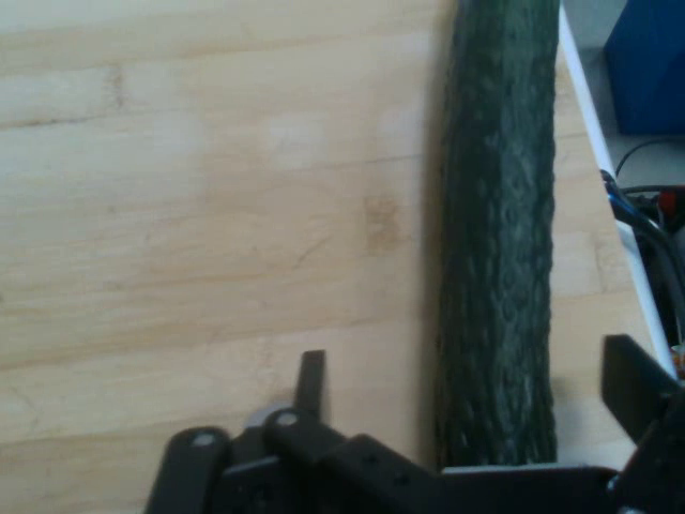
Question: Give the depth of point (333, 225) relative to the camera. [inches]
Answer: 9.1

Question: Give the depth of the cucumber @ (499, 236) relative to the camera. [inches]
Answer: 7.7

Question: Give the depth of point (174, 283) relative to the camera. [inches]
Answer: 8.8

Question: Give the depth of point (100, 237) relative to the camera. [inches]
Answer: 9.1

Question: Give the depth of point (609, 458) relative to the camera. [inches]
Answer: 8.1

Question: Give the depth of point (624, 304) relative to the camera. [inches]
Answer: 8.8

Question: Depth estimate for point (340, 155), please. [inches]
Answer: 9.6

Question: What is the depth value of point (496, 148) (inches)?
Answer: 8.1

